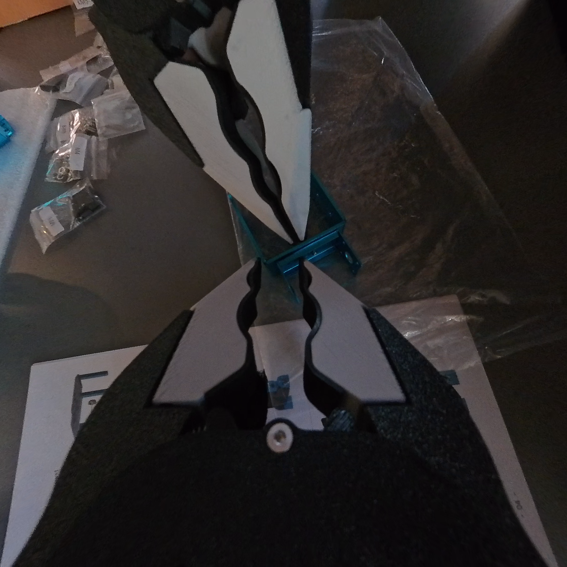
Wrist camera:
Q1. Depth of the white instruction sheet at column 55, row 429 from the viewer?
A1. The camera is 0.152 m from the white instruction sheet at column 55, row 429.

Q2. So how far is the blue metal U-shaped bracket at column 325, row 242 from the white instruction sheet at column 55, row 429?
A2. 0.208 m

Q3. Between the blue metal U-shaped bracket at column 325, row 242 and point column 300, row 38, what's closest to the camera?
A3. Point column 300, row 38 is nearer the lens.

